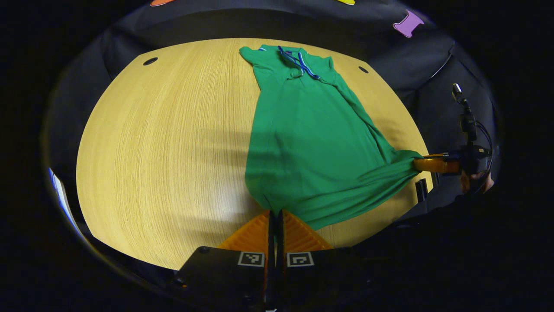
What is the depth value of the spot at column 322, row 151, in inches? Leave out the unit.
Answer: 7.0
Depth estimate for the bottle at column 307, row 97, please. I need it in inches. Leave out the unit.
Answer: Not found
